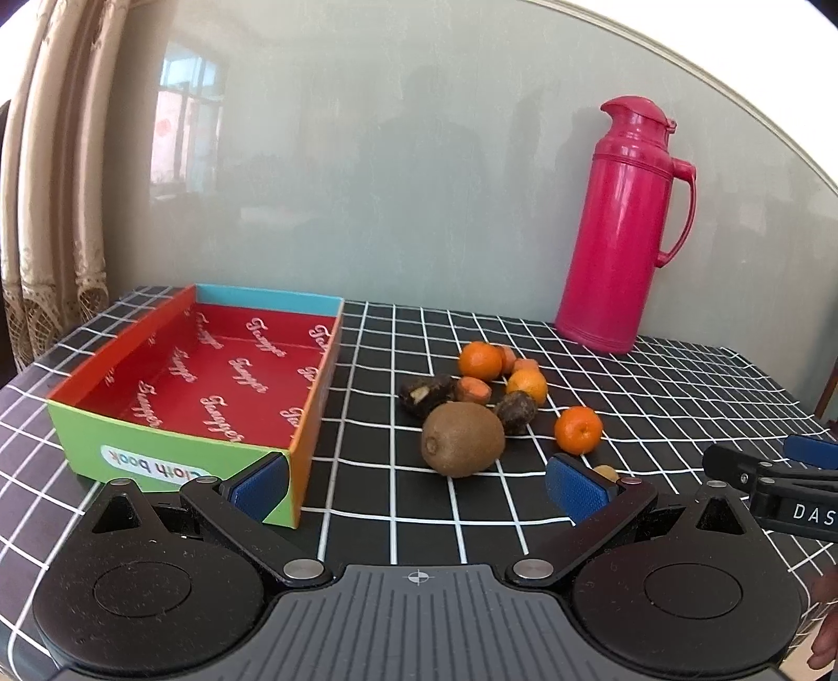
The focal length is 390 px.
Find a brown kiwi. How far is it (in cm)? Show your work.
Location: (461, 434)
Edges: (462, 402), (462, 476)
Size in pixels = 476 - 402 = 74 px
Real size ~ 4.9 cm
Distance = focal length * real size / size in pixels = 390 * 4.9 / 74 = 25.8 cm
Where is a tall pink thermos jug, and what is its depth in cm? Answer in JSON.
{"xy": [618, 254], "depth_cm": 48.5}
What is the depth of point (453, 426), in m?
0.246
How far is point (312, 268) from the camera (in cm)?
57.9
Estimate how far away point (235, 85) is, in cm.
44.0
